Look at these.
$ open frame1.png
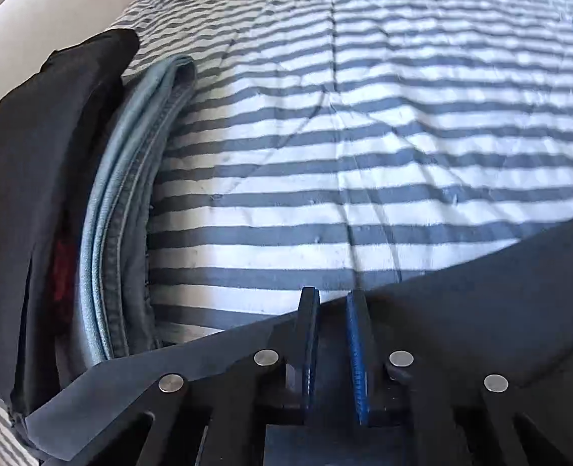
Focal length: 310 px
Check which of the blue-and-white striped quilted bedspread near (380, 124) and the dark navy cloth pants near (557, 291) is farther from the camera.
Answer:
That's the blue-and-white striped quilted bedspread.
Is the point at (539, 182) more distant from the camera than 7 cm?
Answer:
Yes.
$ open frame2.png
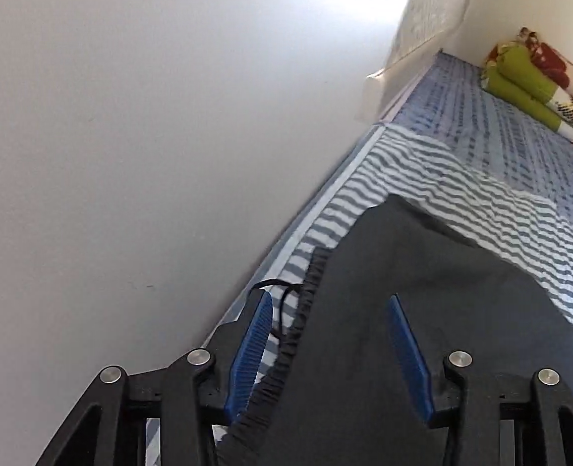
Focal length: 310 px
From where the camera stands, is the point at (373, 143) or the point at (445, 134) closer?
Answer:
The point at (373, 143) sits closer.
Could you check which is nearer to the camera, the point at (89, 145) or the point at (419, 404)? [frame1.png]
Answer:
The point at (419, 404), it seems.
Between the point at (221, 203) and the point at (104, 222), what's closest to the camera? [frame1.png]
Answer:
The point at (104, 222) sits closer.
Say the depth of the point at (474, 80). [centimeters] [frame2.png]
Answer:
Roughly 105.1 cm.
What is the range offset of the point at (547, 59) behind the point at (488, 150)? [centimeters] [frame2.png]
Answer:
by 12.1 cm
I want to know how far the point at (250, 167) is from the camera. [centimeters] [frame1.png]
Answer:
Its depth is about 18.5 cm.
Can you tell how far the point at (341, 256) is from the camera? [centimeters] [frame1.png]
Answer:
Depth: 14.7 cm.
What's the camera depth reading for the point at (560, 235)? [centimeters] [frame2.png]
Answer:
Somewhere near 42.4 cm.
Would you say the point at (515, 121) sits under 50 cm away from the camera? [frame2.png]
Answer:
No.
